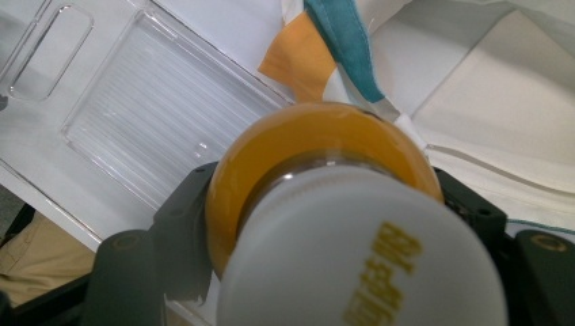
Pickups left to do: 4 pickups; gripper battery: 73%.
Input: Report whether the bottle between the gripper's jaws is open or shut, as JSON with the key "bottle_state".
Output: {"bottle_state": "shut"}
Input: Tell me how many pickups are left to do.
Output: There are 4 pickups left to do.
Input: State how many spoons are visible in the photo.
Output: There are no spoons visible in the photo.
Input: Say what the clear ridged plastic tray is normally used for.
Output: It is normally used for holding or carrying small items.
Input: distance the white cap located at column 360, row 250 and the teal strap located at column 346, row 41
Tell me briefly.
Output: Straight line: 157 mm.
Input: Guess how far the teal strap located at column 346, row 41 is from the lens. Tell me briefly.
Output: Maybe 183 mm.
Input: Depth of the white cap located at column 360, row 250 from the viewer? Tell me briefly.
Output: Around 59 mm.
